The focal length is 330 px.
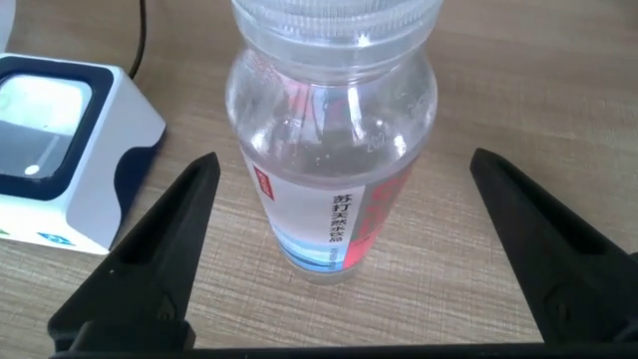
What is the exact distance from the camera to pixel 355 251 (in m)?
0.138

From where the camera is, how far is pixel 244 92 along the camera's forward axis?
0.073 meters

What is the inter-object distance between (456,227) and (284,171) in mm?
185

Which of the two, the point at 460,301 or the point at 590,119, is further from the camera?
the point at 590,119

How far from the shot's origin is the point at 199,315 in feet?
0.664

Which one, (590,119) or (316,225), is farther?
(590,119)

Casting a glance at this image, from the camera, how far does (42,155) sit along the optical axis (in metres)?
0.191

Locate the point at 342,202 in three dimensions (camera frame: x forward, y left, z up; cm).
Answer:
(8.3, -0.7, -0.6)

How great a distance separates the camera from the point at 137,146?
22.6 centimetres

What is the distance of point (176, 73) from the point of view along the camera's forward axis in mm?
295

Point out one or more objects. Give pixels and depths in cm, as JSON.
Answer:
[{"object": "bottle", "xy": [334, 179], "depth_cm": 7.4}, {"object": "scanner", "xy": [61, 150], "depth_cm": 19.2}]

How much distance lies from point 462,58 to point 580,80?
0.103m

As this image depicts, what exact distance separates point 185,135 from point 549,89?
12.29 inches

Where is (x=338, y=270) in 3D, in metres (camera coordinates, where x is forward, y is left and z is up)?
(0.166, -0.011, -0.047)

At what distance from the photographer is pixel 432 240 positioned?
0.721ft

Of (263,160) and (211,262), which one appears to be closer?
(263,160)

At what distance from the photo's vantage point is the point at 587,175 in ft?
0.786

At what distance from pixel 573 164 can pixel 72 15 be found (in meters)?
0.486
